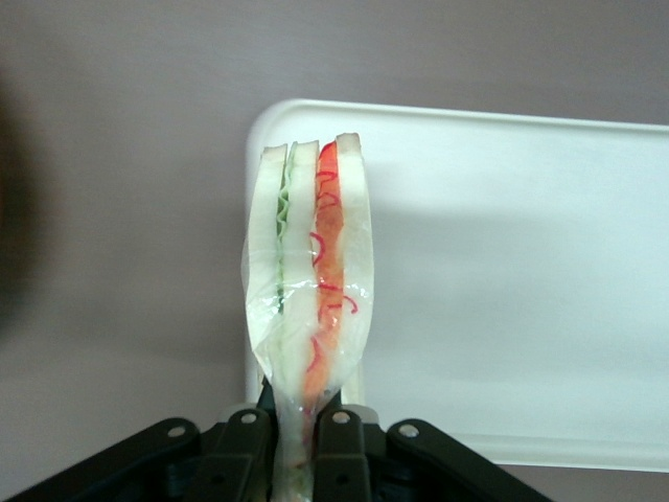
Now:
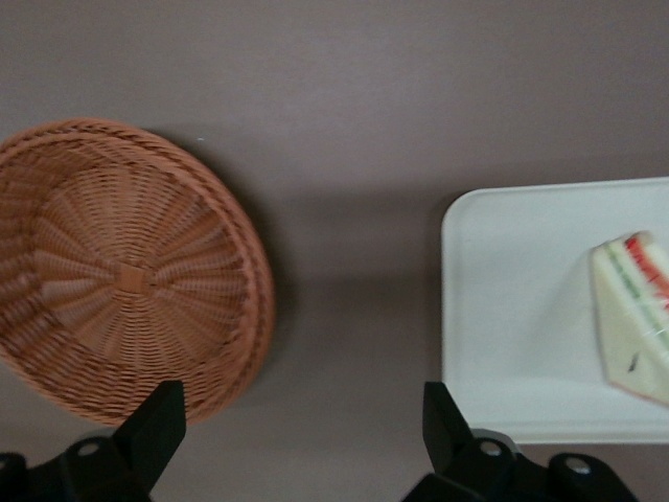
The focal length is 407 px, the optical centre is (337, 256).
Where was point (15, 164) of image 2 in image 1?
out of view
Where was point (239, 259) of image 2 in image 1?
out of view
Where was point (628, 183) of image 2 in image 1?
[493, 126]
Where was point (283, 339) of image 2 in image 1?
[34, 290]
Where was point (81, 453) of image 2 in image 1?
on the gripper
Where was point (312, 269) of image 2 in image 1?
[74, 193]
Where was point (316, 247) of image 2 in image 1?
[79, 161]
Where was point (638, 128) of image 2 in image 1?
[508, 52]
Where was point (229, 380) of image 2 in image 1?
out of view
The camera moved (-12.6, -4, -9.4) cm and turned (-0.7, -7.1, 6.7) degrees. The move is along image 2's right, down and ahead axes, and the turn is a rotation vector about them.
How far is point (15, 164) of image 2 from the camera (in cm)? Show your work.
Match in image 1: out of view, so can't triangulate
Estimated depth ≈ 33.6 cm
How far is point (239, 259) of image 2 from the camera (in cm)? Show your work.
Match in image 1: out of view, so can't triangulate
Estimated depth ≈ 37.8 cm
